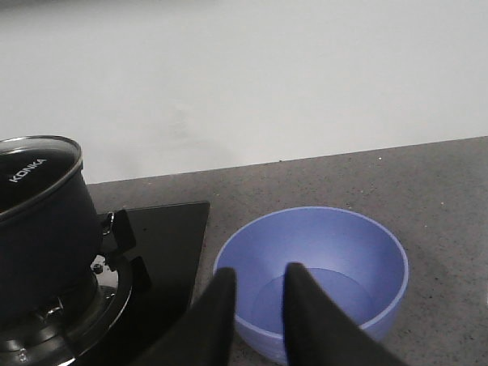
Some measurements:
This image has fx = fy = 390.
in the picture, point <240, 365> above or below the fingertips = below
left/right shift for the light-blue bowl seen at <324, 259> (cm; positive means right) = 6.3
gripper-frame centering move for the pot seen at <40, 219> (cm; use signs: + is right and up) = [-16.1, -5.6]
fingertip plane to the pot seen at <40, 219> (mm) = 170
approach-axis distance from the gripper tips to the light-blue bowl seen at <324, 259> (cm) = 23.3
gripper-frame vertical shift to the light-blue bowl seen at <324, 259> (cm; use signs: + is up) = -13.0
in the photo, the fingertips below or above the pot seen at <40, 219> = below
